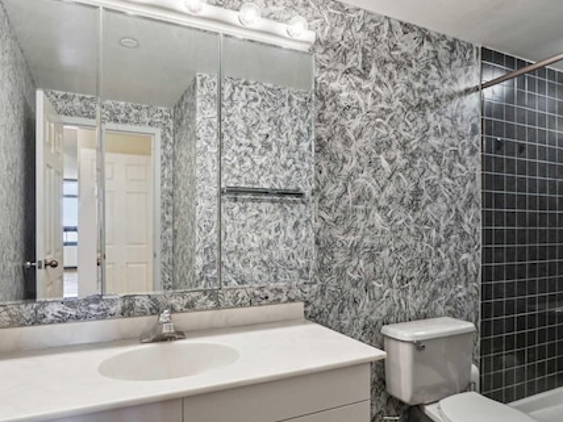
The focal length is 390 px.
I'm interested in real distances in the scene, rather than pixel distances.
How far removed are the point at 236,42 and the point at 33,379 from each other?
134cm

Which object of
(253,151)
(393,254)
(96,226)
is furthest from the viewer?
(393,254)

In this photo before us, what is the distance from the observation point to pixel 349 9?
1.87 meters

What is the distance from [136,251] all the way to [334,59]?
1.21 m

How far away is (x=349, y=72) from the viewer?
186cm

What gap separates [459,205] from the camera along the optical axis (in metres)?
2.14

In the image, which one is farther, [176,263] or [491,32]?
[491,32]

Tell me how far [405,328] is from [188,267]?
1.05 m

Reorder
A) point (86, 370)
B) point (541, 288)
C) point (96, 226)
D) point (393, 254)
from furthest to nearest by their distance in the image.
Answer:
point (541, 288) → point (393, 254) → point (96, 226) → point (86, 370)

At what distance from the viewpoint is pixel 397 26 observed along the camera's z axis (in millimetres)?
1990

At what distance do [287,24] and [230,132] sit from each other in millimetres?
518

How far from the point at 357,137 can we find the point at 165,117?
88 cm

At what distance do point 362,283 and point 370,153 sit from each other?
625 mm

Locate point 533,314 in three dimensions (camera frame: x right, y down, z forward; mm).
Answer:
(1524, 631, 2308)

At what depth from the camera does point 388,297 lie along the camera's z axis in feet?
6.23

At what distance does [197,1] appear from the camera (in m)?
1.47

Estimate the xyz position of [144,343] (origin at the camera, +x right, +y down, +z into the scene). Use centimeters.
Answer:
(-46, 45, 129)

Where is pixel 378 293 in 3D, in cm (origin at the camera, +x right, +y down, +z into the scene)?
(47, 41, 187)

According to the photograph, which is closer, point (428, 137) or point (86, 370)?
point (86, 370)

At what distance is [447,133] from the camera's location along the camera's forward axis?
2.12 metres

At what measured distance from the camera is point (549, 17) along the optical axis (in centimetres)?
198

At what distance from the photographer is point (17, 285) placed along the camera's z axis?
1.25 metres

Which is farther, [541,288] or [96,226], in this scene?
[541,288]
